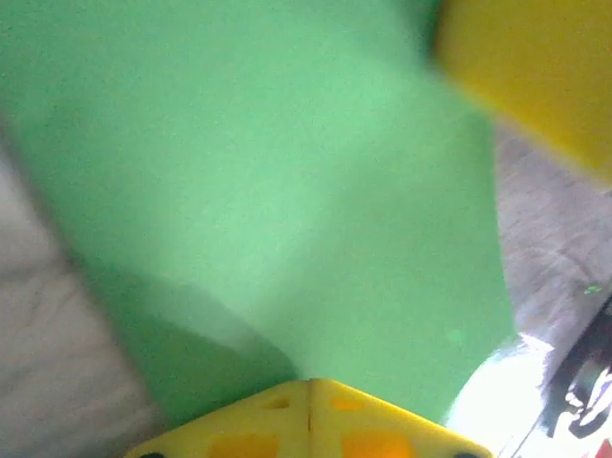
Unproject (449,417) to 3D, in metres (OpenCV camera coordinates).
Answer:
(0.051, 0.067, 0.163)

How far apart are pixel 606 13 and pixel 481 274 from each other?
0.094 meters

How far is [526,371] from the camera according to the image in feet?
0.768

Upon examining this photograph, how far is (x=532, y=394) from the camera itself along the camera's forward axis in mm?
266

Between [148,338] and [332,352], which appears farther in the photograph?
[332,352]

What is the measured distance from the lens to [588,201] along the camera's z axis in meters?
0.210

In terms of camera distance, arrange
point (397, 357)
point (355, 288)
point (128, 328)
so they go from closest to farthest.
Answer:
point (128, 328), point (355, 288), point (397, 357)

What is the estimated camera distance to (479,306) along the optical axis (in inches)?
6.08

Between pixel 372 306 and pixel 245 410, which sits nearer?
pixel 245 410

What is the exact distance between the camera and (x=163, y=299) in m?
0.065

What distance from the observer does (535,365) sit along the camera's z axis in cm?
24.6

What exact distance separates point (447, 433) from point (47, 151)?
0.065 meters

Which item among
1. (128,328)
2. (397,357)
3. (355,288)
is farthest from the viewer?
(397,357)

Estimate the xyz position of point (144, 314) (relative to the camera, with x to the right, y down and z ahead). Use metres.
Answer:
(-0.022, 0.012, 0.064)

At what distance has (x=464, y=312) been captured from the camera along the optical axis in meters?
0.147

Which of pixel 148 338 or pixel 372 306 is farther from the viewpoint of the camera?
pixel 372 306

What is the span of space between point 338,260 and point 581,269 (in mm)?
210

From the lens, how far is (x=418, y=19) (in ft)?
0.277

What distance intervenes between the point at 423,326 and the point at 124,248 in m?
0.093

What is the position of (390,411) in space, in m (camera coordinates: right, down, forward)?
(0.014, 0.030, 0.075)

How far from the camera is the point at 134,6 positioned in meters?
0.050

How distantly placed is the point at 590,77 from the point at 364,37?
35mm
